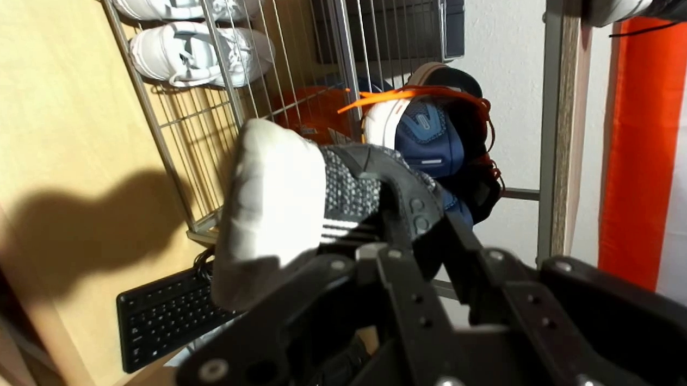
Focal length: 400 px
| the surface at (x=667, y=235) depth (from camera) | 34.1 inches |
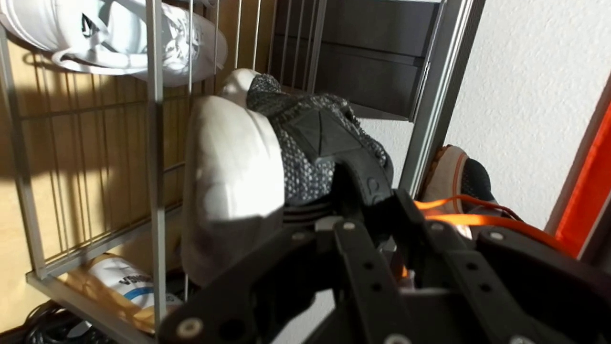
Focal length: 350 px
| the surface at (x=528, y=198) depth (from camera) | 30.2 inches |
